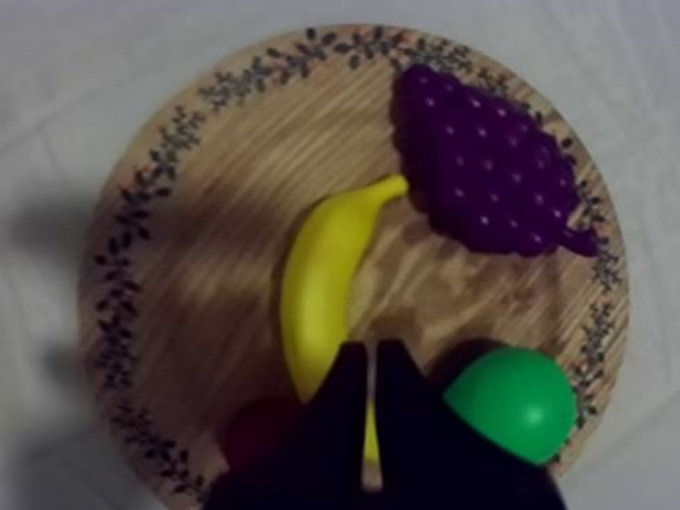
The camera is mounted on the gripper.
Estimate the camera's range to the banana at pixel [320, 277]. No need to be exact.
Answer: 262 millimeters
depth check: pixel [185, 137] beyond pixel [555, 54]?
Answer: no
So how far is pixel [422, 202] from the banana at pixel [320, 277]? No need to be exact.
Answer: 79 millimeters
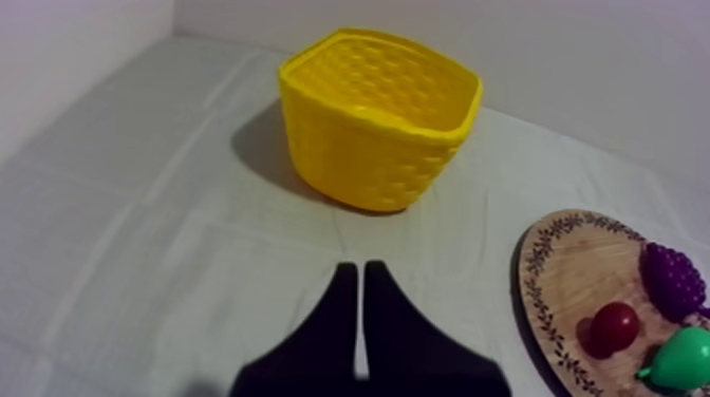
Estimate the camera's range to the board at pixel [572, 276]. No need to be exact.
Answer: 407 millimeters
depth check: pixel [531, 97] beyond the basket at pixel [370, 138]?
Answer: yes
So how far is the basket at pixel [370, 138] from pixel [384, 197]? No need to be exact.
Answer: 78 millimeters
